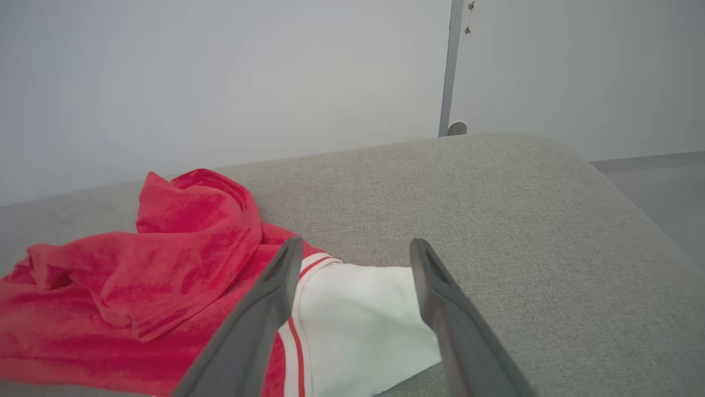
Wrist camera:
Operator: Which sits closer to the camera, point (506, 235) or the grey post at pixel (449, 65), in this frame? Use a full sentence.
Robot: From the camera's viewpoint, the closer of point (506, 235) and the grey post at pixel (449, 65) is point (506, 235).
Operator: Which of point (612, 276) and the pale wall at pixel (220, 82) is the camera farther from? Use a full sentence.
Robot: Of the pair point (612, 276) and the pale wall at pixel (220, 82), the one farther out is the pale wall at pixel (220, 82).
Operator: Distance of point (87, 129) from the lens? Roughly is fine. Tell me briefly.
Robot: The image puts point (87, 129) at a depth of 479 mm.
